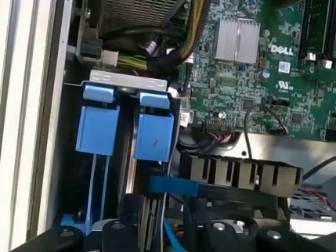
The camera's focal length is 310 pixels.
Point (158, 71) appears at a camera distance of 0.251 metres.
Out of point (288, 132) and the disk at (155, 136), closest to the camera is the disk at (155, 136).
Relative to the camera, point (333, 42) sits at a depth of 0.349 metres.
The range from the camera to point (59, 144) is 0.167 metres.
